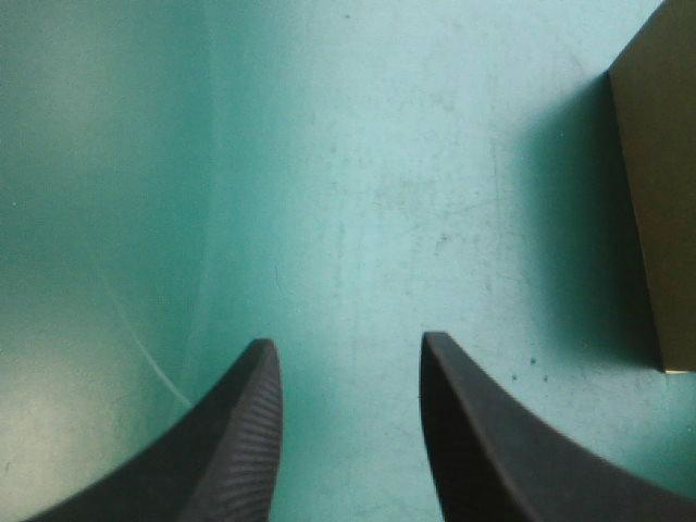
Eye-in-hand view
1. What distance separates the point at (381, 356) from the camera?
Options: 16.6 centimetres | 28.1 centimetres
28.1 centimetres
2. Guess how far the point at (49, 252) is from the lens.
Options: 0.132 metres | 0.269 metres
0.269 metres
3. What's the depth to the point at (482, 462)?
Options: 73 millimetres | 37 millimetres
73 millimetres
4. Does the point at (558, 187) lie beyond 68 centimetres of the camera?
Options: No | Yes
No
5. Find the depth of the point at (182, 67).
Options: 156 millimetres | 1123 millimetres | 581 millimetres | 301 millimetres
301 millimetres
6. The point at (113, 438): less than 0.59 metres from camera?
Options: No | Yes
Yes
